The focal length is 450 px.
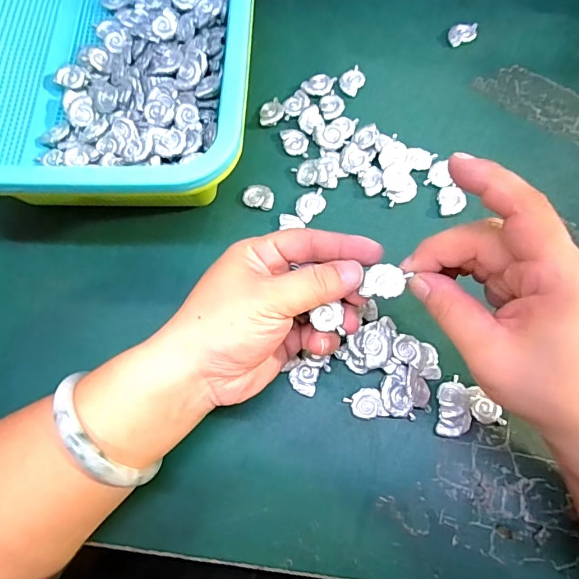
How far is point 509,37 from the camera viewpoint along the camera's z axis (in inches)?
14.41

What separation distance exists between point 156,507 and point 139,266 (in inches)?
6.11

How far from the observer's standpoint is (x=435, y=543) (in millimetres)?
253

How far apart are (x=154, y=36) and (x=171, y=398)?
295 mm

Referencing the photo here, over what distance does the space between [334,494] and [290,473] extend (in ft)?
0.093

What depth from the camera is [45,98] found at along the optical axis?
348mm

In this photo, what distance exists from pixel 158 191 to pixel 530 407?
0.700 feet

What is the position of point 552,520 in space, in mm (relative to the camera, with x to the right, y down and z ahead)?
(150, 131, 254)

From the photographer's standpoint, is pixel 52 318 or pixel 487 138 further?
pixel 487 138

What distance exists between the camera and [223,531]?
0.257m

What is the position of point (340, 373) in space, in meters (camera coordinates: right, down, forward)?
(0.033, 0.054, 0.284)

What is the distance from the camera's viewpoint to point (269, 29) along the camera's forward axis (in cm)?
37.5

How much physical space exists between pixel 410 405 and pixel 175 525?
0.507ft

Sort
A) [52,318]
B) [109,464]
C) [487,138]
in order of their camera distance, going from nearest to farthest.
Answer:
[109,464]
[52,318]
[487,138]

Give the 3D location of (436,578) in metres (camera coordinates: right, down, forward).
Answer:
(0.082, 0.161, 0.248)

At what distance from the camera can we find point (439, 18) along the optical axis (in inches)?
14.74

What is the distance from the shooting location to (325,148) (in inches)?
13.22

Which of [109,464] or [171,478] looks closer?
[109,464]

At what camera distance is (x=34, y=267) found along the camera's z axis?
0.317 metres

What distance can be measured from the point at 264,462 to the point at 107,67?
0.318 metres

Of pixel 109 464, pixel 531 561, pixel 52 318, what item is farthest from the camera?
pixel 52 318

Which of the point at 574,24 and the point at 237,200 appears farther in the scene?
the point at 574,24

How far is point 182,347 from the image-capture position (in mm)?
214
